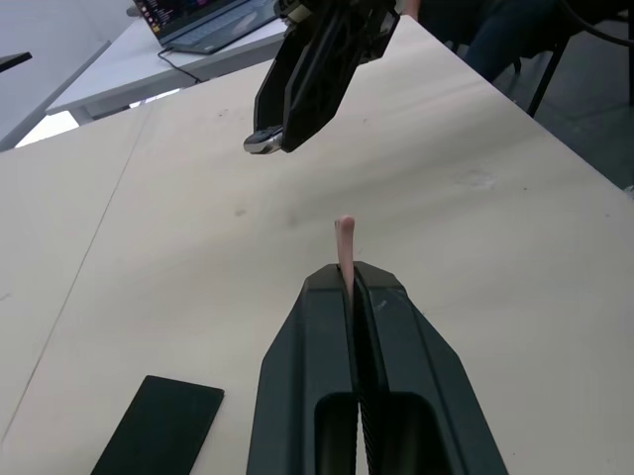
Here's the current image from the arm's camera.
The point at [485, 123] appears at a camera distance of 0.318m.
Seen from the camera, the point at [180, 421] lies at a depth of 0.200m.
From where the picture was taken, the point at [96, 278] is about 0.315m away.
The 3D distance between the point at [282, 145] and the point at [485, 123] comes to 0.209m.
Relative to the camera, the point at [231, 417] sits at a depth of 0.197m.
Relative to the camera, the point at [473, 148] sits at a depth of 0.299m.
